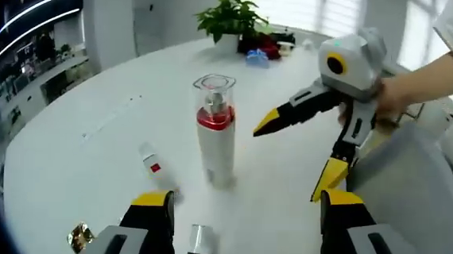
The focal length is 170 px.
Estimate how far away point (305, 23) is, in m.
1.797
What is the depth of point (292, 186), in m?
0.259
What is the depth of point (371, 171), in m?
0.222
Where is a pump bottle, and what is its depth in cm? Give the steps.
Position in the image: (215, 131)
Edges: (197, 131), (234, 131)
Apparent size = 234 - 197 = 37 px
Physical size ~ 4.3 cm
Distance from the camera = focal length * physical size / apparent size = 170 * 4.3 / 37 = 19.8 cm
